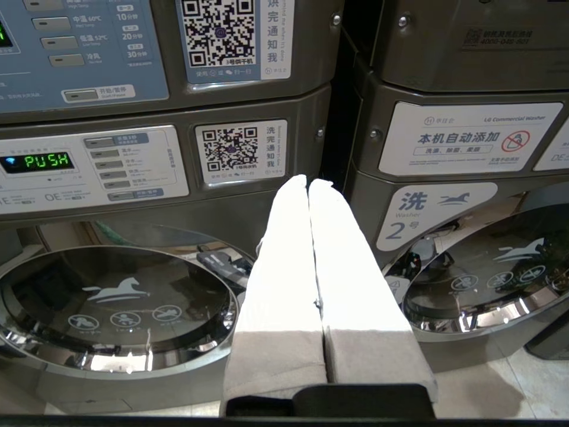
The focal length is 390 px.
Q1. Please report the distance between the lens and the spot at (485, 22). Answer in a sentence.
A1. The spot at (485, 22) is at a depth of 36 centimetres.

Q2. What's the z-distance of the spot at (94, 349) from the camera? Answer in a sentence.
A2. Along the camera's viewing axis, the spot at (94, 349) is 76 centimetres out.

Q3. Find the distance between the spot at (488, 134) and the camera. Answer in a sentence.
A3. From the viewpoint of this photo, the spot at (488, 134) is 47 centimetres away.

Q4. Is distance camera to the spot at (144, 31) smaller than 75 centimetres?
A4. yep

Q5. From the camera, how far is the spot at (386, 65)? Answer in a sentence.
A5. The distance from the camera to the spot at (386, 65) is 42 centimetres.

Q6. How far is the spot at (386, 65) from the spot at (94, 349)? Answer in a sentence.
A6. The distance separating the spot at (386, 65) and the spot at (94, 349) is roughly 73 centimetres.

